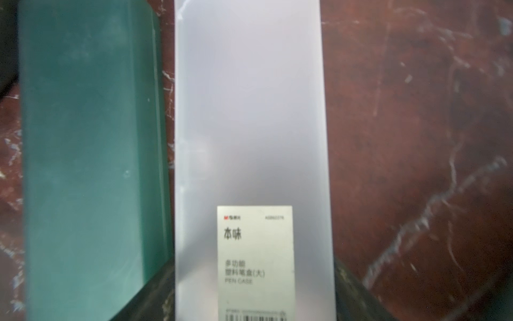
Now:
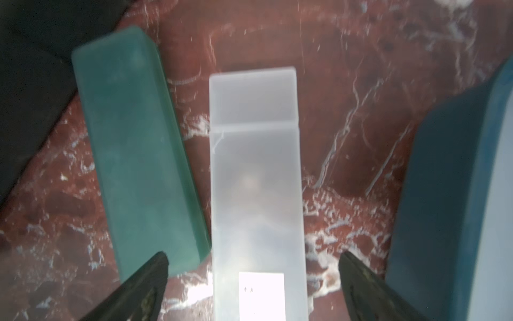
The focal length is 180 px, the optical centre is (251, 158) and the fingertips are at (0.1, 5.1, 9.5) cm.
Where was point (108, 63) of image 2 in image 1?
[70, 30]
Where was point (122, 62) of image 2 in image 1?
[90, 33]
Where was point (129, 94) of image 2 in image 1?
[91, 86]
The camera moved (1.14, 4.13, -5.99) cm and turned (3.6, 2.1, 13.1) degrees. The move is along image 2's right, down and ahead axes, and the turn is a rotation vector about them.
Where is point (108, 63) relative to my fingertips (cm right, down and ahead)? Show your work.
Match in image 1: (70, 30)
Lens distortion: small
With the camera's turn undone = (70, 30) rotated by (-3.6, -2.1, -13.1) degrees = (39, 86)
Disparity in x = 39 - 108 = -69 px
Pixels from centre = 39 - 251 = -212 px
Depth = (focal length * move right - pixels from centre * move ahead) / disparity = (180 * 1.14 - (-212) * (-5.99)) / (-69) = (205.2 - 1269.88) / (-69) = -1064.68 / (-69) = 15.4 cm
Right of the camera ≈ -12.2 cm
Down from the camera ≈ -7.5 cm
From the fingertips = (right, down, depth) - fingertips = (-12.2, -7.5, 15.4) - (0.1, 5.1, 9.5) = (-12.3, -12.6, 5.9) cm
Between the fingers? no
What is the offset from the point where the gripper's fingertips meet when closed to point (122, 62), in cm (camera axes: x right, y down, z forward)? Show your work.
Match in image 1: (90, 33)
Lens distortion: small
With the camera's turn undone = (90, 33) rotated by (-3.6, -2.1, -13.1) degrees = (60, 85)
Disparity in x = 60 - 122 = -62 px
Pixels from centre = 60 - 251 = -191 px
Depth = (focal length * move right - pixels from centre * move ahead) / disparity = (180 * 1.14 - (-191) * (-5.99)) / (-62) = (205.2 - 1144.09) / (-62) = -938.89 / (-62) = 15.1 cm
Right of the camera ≈ -10.9 cm
Down from the camera ≈ -7.4 cm
From the fingertips = (right, down, depth) - fingertips = (-10.9, -7.4, 15.1) - (0.1, 5.1, 9.5) = (-11.0, -12.5, 5.6) cm
Between the fingers? no
